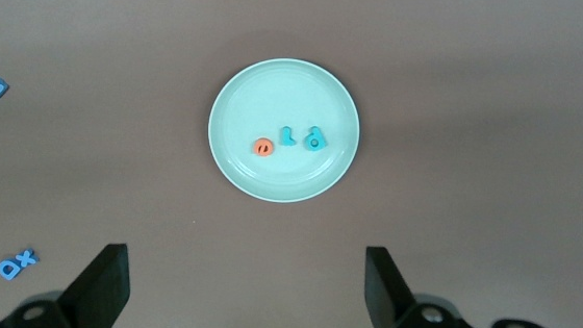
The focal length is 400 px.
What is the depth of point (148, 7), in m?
0.515
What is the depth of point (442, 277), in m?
0.612
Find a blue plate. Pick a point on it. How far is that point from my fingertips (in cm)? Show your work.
Where the fingertips would meet: pixel (250, 255), depth ≈ 16.4 cm
Blue plate: pixel (289, 102), depth ≈ 54.1 cm
Forward = object depth - fingertip depth = 54.1 - 16.4 = 37.7 cm
Right of the fingertips ≈ 2.8 cm
Down from the fingertips ≈ -6.8 cm
Straight-line distance = sqrt(forward^2 + right^2 + down^2) = sqrt(37.7^2 + 2.8^2 + (-6.8)^2) = 38.4 cm
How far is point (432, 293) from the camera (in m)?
0.619
